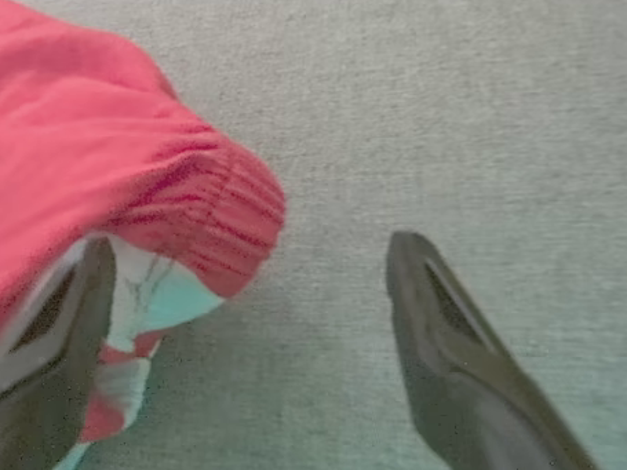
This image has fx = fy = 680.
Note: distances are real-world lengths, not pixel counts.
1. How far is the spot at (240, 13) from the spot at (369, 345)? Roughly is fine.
154 mm
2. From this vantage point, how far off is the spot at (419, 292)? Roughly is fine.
97 mm
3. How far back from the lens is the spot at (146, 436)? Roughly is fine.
169 mm
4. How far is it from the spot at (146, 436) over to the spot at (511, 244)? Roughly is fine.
103 mm
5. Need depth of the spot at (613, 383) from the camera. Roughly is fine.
152 mm
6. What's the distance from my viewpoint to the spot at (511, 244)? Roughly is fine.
175 mm
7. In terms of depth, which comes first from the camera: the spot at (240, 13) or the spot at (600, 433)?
The spot at (600, 433)
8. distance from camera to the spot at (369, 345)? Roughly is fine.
168 mm
